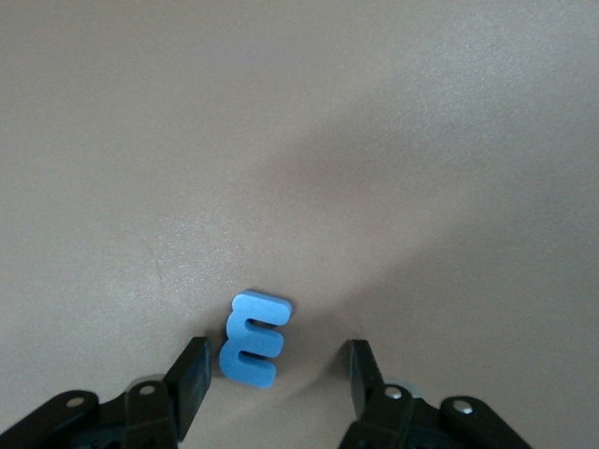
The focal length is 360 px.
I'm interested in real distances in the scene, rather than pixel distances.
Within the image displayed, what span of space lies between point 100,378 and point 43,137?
11.0 centimetres

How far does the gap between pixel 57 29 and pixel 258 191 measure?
0.113 m

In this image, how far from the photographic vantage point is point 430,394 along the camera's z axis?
0.504ft

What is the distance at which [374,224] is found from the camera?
0.498ft

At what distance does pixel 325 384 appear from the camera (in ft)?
0.512

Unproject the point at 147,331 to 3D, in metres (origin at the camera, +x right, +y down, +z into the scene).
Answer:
(-0.069, 0.046, 0.160)

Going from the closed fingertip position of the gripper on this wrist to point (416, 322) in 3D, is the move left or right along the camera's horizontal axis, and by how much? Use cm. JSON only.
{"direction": "right", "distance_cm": 5.8}

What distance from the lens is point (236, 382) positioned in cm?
15.8

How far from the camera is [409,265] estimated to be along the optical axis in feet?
0.498

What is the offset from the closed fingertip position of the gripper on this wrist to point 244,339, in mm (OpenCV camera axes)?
(-13, -17, -15)

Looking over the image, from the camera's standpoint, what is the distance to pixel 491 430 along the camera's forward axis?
95mm

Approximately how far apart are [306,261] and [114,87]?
0.367 feet

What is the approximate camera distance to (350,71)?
0.149 metres

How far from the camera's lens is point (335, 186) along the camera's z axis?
0.152 meters

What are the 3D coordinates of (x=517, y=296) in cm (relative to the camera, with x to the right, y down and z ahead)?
(8.9, 2.8, 15.0)

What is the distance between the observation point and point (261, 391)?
6.21 inches

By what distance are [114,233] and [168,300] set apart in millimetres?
38

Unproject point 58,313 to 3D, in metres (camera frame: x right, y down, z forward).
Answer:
(-0.110, 0.038, 0.162)

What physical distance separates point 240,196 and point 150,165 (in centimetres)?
4.2

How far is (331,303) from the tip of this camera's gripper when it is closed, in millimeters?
39

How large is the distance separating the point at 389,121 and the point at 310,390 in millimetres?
119
